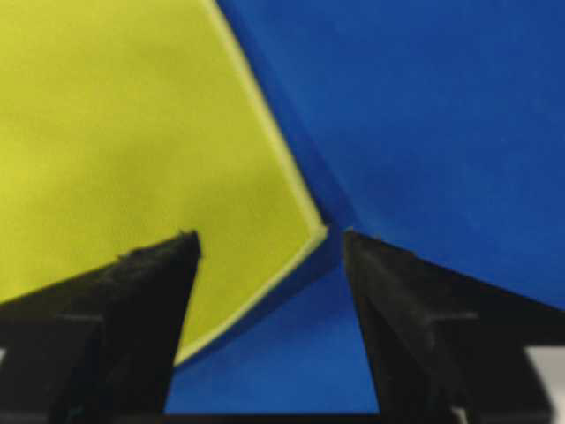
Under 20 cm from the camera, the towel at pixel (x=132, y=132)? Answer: No
